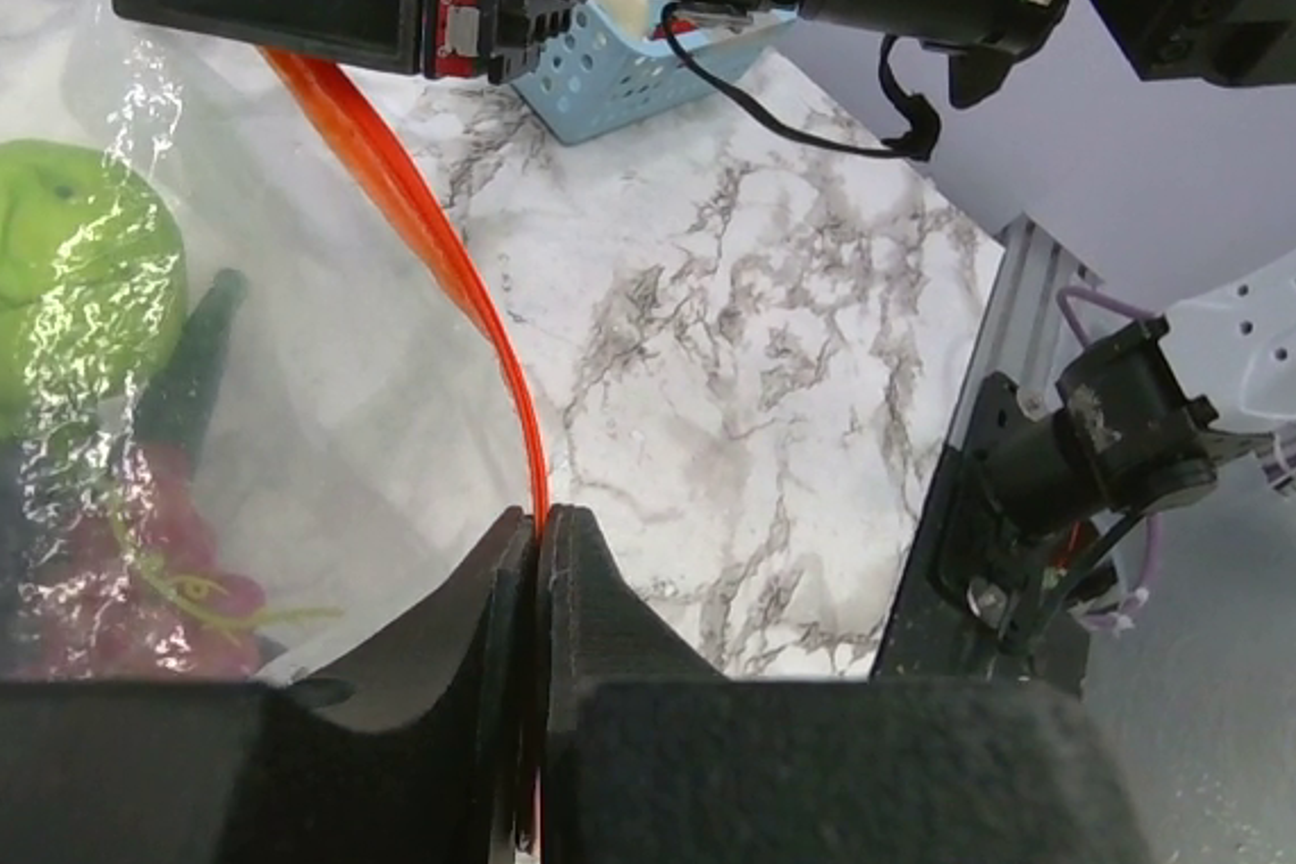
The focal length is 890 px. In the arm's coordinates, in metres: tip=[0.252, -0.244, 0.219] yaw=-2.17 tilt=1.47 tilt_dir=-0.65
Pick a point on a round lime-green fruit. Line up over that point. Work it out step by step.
Round lime-green fruit: pixel (44, 268)
Spot straight below the gripper: (305, 770)
Gap right in the image: about -0.111 m
Gap up in the image: about 0.111 m
Image right, in the arm's axes = (cos(yaw), sin(yaw)) = (cos(-2.17), sin(-2.17)) = (-0.564, -0.826)
Image up, in the arm's axes = (-sin(yaw), cos(yaw)) = (0.826, -0.564)
Move = gap right * image right + gap up * image up = -0.111 * (-0.564, -0.826) + 0.111 * (0.826, -0.564) = (0.154, 0.029) m
Goal = tip + move = (0.252, -0.244) + (0.154, 0.029) = (0.406, -0.215) m
Length of the move = sqrt(0.154^2 + 0.029^2) = 0.157 m
Already lined up (within 0.02 m)? 0.157 >= 0.02, so no
